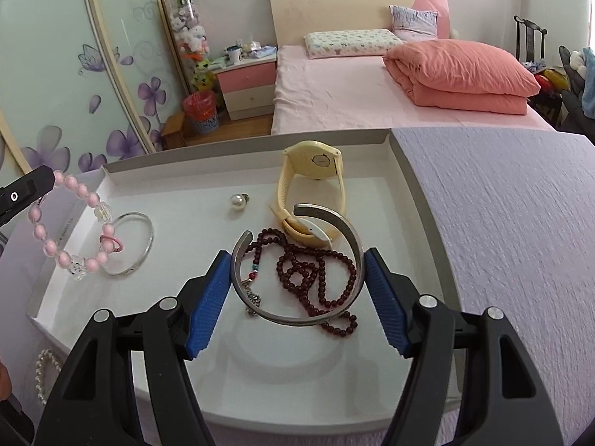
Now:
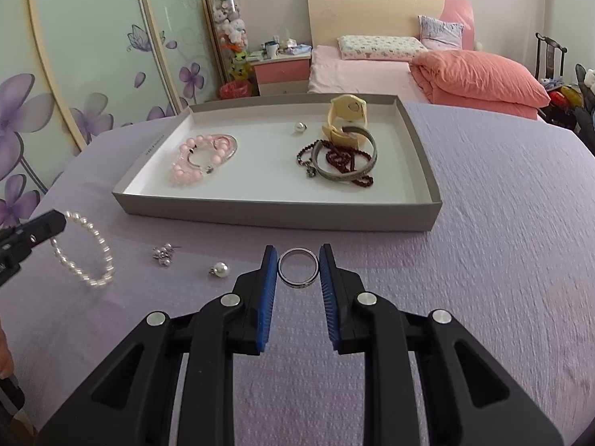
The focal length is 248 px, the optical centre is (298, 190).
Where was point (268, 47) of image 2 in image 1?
[230, 52]
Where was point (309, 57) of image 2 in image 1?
[275, 60]
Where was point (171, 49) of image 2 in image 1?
[127, 66]
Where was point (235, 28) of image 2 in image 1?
[194, 36]
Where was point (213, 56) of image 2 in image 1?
[174, 67]
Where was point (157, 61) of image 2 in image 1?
[113, 81]
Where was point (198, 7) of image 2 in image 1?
[155, 17]
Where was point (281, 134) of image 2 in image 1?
[211, 214]
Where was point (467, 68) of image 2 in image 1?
[451, 60]
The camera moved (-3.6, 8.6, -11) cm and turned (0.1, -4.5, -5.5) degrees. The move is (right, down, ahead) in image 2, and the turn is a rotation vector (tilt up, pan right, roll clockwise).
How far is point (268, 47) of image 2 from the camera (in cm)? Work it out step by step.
Match in image 1: (230, 52)
Lens distortion: too large to triangulate
Estimated depth ≈ 172.7 cm
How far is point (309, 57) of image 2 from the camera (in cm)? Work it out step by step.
Match in image 1: (275, 60)
Lens distortion: too large to triangulate
Estimated depth ≈ 165.0 cm
